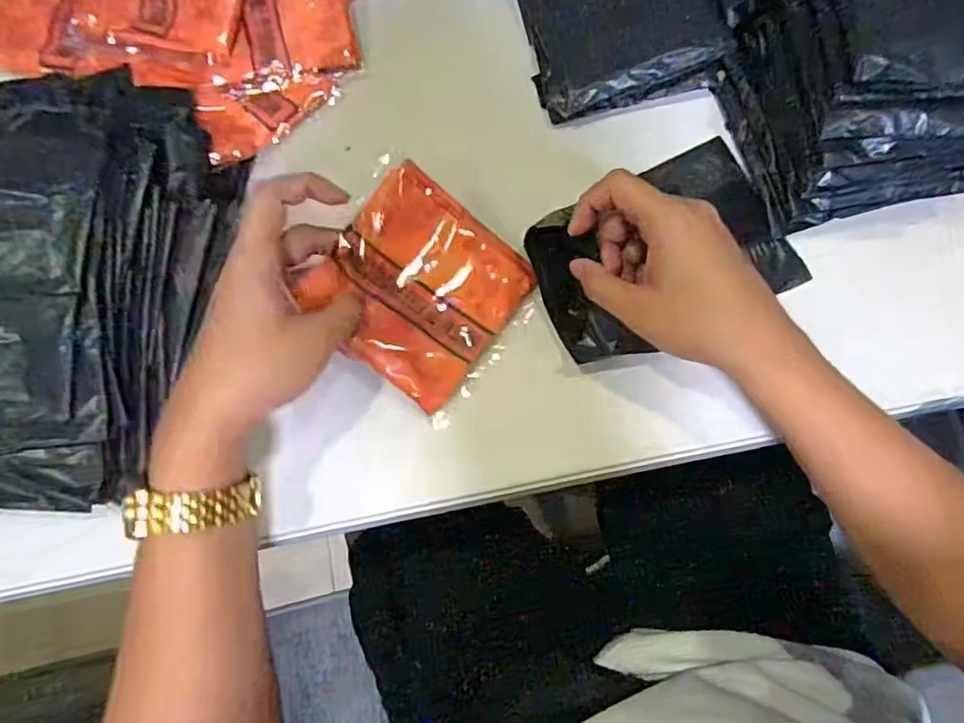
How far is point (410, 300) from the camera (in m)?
0.39
